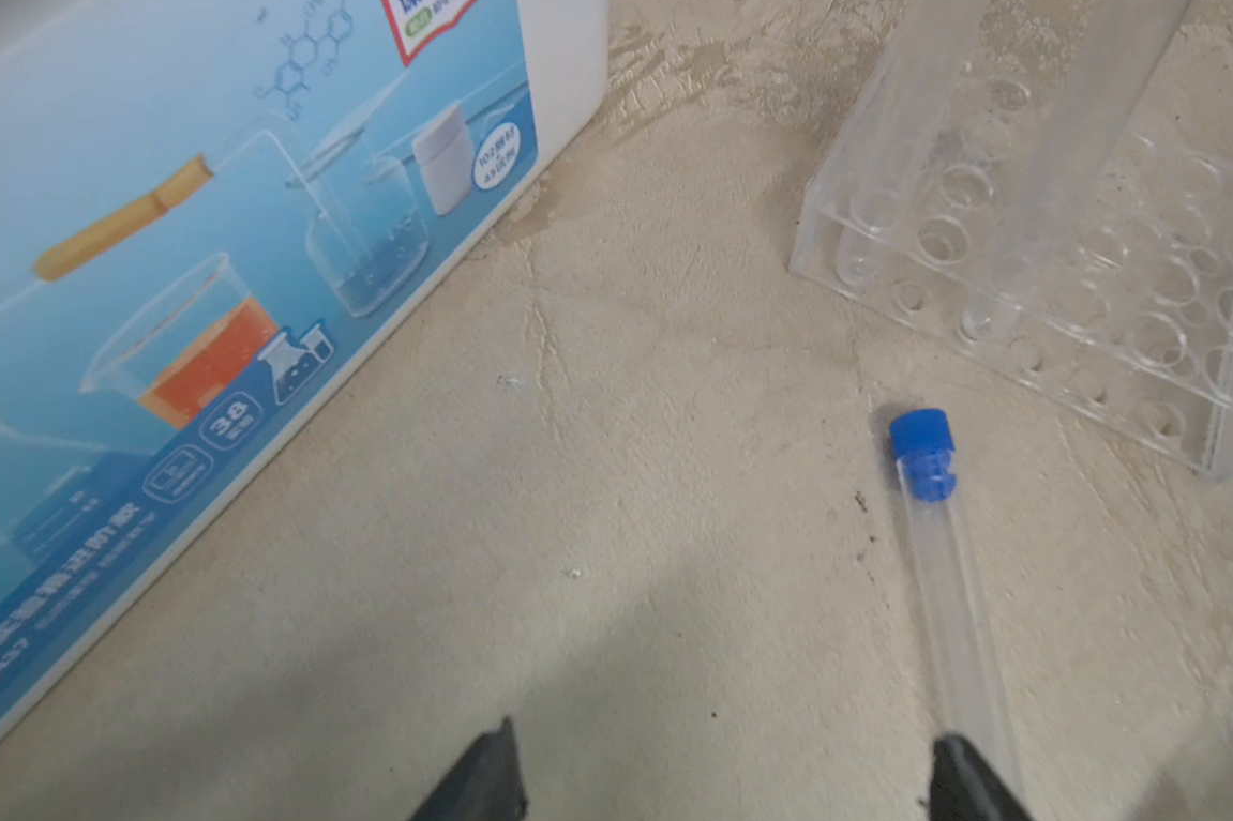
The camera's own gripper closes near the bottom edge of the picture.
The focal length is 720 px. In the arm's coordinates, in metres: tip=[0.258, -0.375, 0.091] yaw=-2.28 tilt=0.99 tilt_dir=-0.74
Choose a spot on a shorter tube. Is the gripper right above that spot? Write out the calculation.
Shorter tube: at (937, 537)
Spot straight below the gripper: (698, 795)
Error right in the picture ≈ 0.059 m
Error up in the picture ≈ 0.052 m
Picture right, in the arm's axes = (cos(yaw), sin(yaw)) = (cos(-2.28), sin(-2.28)) = (-0.651, -0.759)
Picture up, in the arm's axes = (-sin(yaw), cos(yaw)) = (0.759, -0.651)
Move = error right * picture right + error up * picture up = 0.059 * (-0.651, -0.759) + 0.052 * (0.759, -0.651) = (0.001, -0.079) m
New position = tip + move = (0.258, -0.375) + (0.001, -0.079) = (0.259, -0.454) m
Length of the move = sqrt(0.001^2 + (-0.079)^2) = 0.079 m
Lined up (within 0.02 m)? 0.079 >= 0.02, so no
